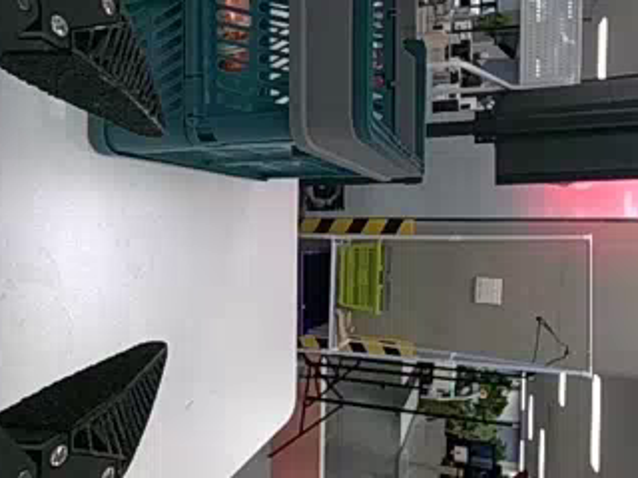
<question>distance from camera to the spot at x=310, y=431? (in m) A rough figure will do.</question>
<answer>Around 2.95 m.</answer>
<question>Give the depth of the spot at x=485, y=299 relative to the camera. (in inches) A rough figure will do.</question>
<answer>About 84 in from the camera.</answer>
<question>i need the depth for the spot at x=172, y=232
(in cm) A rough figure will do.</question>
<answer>Its depth is about 48 cm.</answer>
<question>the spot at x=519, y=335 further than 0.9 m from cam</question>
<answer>yes</answer>
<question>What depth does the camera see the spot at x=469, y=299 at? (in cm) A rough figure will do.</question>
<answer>215 cm, roughly.</answer>
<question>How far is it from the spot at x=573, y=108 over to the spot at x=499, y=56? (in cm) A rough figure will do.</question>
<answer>roughly 700 cm</answer>
